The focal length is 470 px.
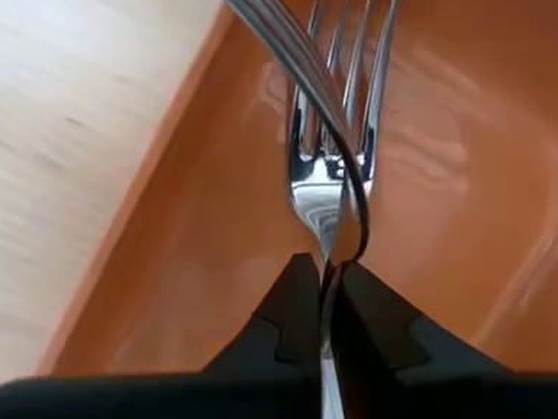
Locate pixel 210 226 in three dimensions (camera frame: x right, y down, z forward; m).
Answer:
(-0.020, 0.005, 0.139)

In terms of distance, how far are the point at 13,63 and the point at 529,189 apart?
15.5cm

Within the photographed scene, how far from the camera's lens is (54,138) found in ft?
0.42

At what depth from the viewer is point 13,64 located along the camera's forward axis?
12.2 centimetres

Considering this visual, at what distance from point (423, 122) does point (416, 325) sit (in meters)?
0.08

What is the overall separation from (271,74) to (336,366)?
8.0cm

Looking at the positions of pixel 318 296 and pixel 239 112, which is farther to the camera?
pixel 239 112

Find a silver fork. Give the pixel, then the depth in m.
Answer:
[335,164], 0.136 m

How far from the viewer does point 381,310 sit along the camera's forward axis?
78 millimetres

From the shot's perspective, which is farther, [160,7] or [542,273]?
[542,273]

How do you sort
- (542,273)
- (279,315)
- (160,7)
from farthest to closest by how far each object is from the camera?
(542,273) > (160,7) > (279,315)

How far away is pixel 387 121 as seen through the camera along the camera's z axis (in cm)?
13.9

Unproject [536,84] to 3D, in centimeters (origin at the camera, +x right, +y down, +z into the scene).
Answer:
(7.3, -3.5, 13.3)

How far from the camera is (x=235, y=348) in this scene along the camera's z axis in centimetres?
6.6

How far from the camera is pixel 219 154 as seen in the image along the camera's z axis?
0.440 feet

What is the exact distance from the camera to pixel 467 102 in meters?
0.14

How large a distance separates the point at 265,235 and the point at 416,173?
0.05 m

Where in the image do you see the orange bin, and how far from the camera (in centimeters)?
(492, 222), 15.1 centimeters

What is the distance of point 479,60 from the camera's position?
0.14m
